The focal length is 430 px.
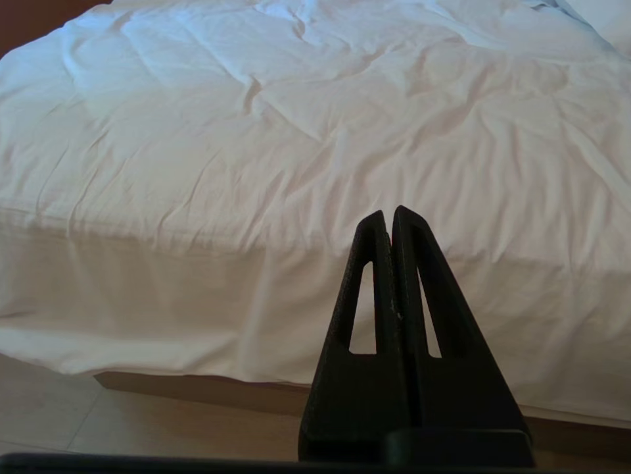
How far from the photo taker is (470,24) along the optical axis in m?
0.768

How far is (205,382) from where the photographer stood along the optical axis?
0.840m

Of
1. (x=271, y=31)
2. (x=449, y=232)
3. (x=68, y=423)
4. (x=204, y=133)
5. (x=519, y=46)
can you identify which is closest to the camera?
(x=449, y=232)

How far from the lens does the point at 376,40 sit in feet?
2.427

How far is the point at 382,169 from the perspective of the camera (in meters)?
0.458

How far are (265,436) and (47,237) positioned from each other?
1.761 ft

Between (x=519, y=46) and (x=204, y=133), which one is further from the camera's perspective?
(x=519, y=46)

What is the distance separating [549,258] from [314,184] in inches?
9.62

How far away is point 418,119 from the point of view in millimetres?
522

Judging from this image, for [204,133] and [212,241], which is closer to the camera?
[212,241]

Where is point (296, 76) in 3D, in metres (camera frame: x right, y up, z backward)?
(-0.027, 0.242, -0.651)

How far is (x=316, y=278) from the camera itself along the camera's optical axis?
0.443 m

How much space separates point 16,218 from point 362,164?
1.312 feet

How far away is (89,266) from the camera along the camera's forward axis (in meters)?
0.528

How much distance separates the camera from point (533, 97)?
21.51 inches

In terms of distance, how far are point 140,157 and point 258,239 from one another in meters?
0.193

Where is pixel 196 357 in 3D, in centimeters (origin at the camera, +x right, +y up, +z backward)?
(-15.2, -15.6, -56.4)

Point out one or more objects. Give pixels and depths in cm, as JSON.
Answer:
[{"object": "bed", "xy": [259, 132], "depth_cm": 53.2}]
